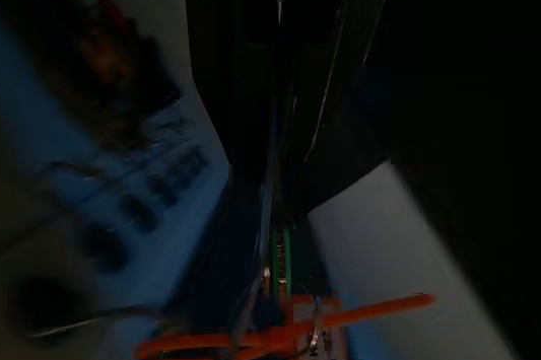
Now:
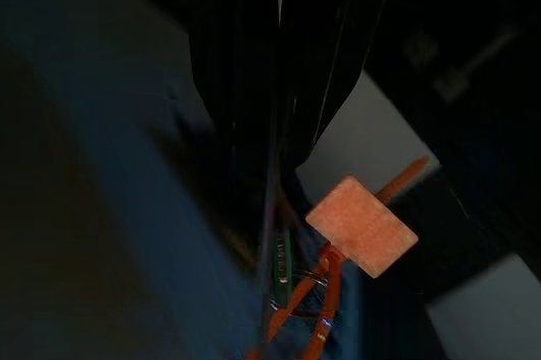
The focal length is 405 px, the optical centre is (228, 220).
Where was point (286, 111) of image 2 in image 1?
on the gripper
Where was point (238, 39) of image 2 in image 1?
on the gripper
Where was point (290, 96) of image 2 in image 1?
on the gripper
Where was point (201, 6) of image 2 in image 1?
on the gripper
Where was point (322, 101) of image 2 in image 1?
on the gripper
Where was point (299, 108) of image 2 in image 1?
on the gripper
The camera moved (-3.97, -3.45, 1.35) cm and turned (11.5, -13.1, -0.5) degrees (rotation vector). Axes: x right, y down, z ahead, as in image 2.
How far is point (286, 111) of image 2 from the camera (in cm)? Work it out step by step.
Match in image 1: it moves with the camera, so can't triangulate
Depth by eye ≈ 7.7 cm
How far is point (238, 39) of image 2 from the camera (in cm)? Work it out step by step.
Match in image 1: it moves with the camera, so can't triangulate
Depth by eye ≈ 6.8 cm
